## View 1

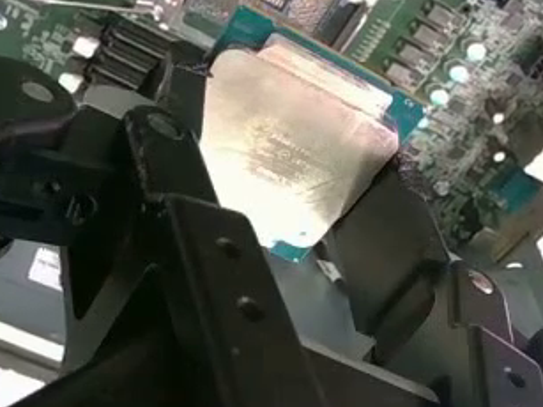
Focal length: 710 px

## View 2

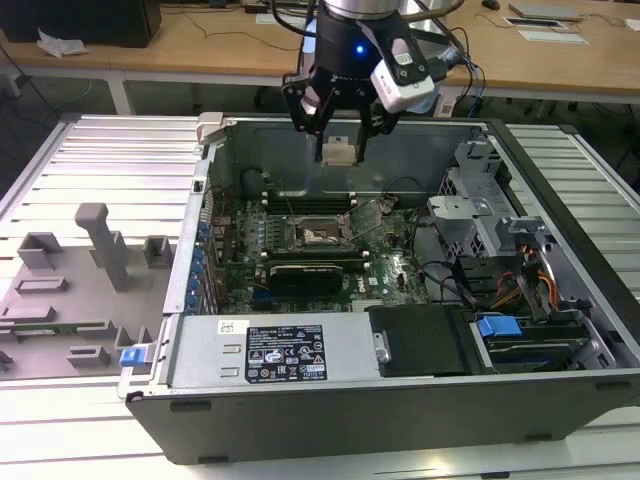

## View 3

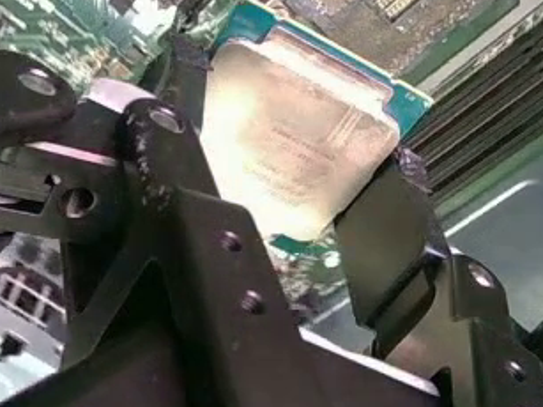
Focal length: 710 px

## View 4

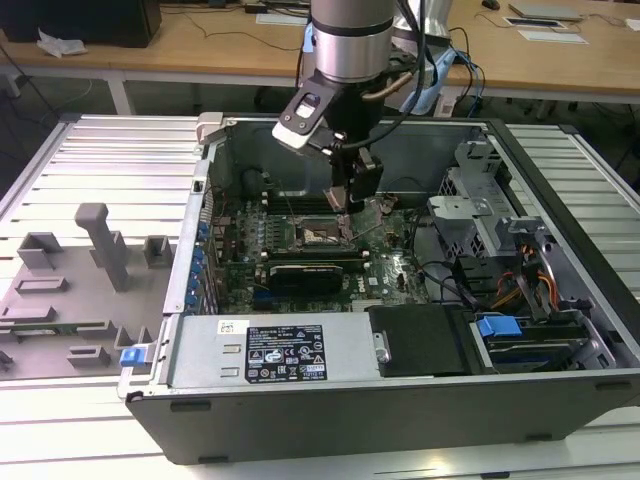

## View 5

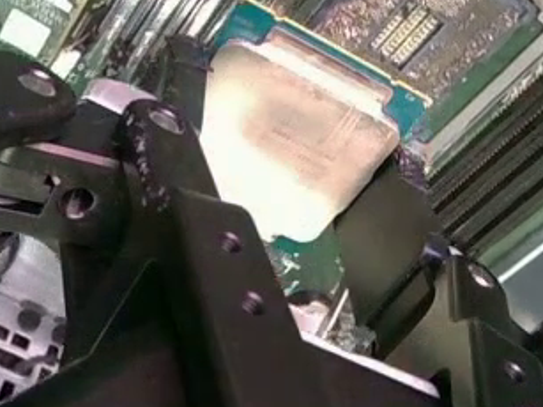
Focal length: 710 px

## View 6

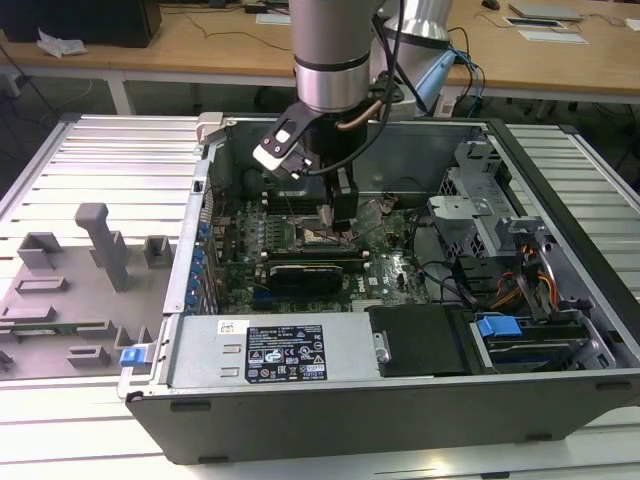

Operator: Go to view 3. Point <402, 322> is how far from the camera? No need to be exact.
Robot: Point <402, 322> lies at roughly 12 centimeters from the camera.
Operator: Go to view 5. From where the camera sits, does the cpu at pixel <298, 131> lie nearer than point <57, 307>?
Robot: Yes.
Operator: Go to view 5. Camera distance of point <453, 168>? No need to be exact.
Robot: Point <453, 168> lies at roughly 24 centimeters from the camera.
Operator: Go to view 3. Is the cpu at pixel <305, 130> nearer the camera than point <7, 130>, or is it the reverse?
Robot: Between the cpu at pixel <305, 130> and point <7, 130>, the lens is nearest to point <7, 130>.
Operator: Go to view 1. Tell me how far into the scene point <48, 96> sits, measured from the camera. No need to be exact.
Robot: Point <48, 96> lies at roughly 10 centimeters from the camera.
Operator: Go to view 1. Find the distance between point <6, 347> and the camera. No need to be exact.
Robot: The camera depth at point <6, 347> is 22 centimeters.
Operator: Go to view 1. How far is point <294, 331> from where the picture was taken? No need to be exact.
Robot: The distance from the camera to point <294, 331> is 8 centimeters.
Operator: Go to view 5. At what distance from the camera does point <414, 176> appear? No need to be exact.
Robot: The camera is separated from point <414, 176> by 15 centimeters.
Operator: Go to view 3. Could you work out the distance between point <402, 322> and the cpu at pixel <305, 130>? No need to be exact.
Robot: Point <402, 322> and the cpu at pixel <305, 130> sit about 4 centimeters from each other.
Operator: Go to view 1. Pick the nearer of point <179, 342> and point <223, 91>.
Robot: The nearer to the camera, of point <179, 342> and point <223, 91>, is point <179, 342>.
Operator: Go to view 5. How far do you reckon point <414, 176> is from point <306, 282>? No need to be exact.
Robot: Going straight from point <414, 176> to point <306, 282> covers 14 centimeters.
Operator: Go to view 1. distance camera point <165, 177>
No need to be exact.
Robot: Seen from the camera, point <165, 177> lies at a depth of 10 centimeters.
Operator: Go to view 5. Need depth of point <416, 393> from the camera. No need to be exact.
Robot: The image puts point <416, 393> at a depth of 9 centimeters.
